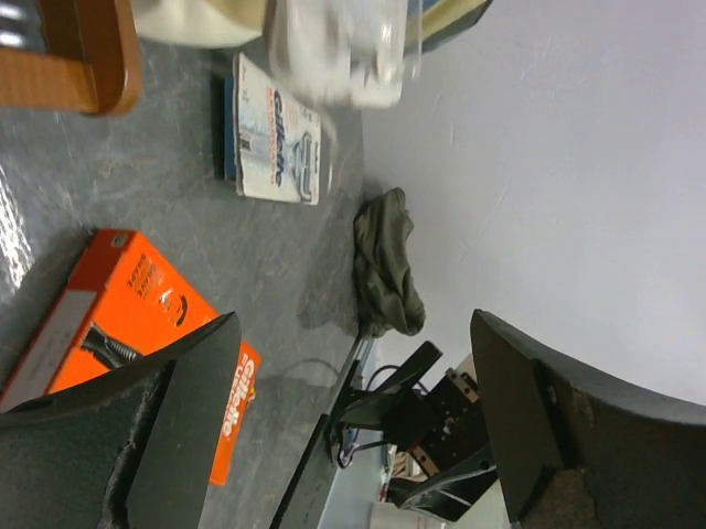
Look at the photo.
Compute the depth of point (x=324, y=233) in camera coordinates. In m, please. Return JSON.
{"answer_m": 0.60}

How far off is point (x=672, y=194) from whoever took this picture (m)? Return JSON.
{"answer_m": 0.77}

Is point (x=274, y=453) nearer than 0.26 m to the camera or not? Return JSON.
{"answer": false}

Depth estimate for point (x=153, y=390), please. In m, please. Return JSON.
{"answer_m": 0.09}

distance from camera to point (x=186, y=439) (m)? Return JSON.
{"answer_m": 0.10}

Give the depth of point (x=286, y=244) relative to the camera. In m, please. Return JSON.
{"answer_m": 0.47}

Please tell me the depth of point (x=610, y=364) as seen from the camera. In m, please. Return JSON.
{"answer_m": 0.89}

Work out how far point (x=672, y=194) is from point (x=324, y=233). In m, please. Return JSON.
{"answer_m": 0.64}

